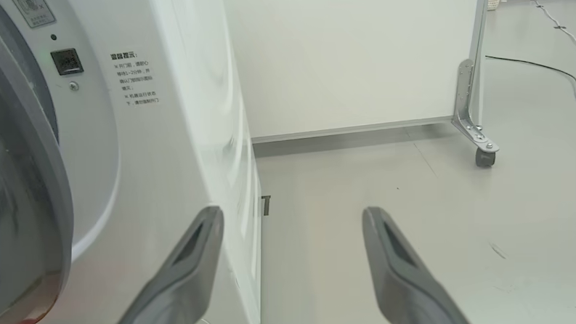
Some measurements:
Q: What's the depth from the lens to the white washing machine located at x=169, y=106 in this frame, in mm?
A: 310
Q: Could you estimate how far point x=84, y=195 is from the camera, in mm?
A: 363
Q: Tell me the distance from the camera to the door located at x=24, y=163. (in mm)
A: 221
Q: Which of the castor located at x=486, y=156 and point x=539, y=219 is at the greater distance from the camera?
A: castor located at x=486, y=156
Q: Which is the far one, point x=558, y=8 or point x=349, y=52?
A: point x=558, y=8
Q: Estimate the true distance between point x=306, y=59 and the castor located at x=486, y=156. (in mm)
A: 484
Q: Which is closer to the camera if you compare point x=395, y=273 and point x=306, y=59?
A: point x=395, y=273
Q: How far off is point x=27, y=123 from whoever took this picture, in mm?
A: 212
